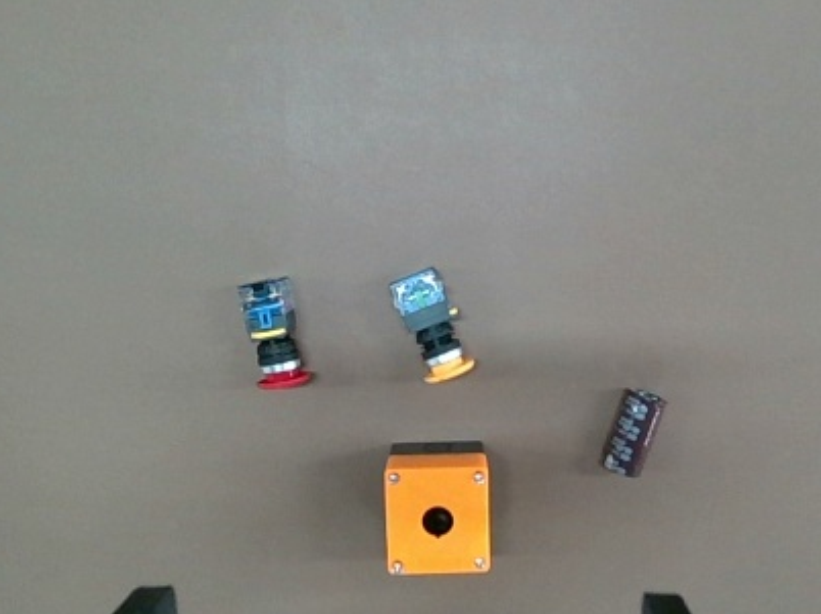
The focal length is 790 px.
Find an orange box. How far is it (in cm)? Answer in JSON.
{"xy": [433, 480], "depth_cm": 54.9}
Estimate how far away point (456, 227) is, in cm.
58.3
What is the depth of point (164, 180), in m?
0.57
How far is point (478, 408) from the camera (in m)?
0.60
